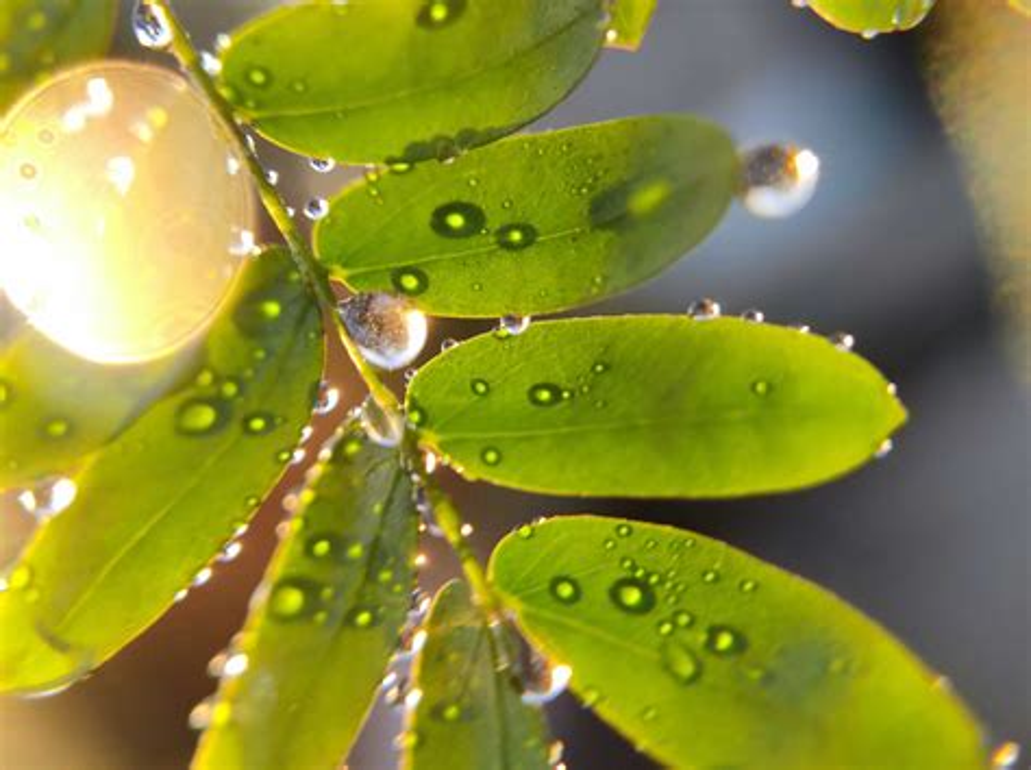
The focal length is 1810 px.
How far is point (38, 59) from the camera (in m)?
0.063
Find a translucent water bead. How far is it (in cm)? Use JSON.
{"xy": [777, 179], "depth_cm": 6.2}
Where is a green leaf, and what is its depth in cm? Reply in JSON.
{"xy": [653, 407], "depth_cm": 5.9}
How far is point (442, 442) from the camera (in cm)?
6.3
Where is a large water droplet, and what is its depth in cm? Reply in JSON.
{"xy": [386, 329], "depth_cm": 6.3}
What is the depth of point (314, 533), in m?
0.058
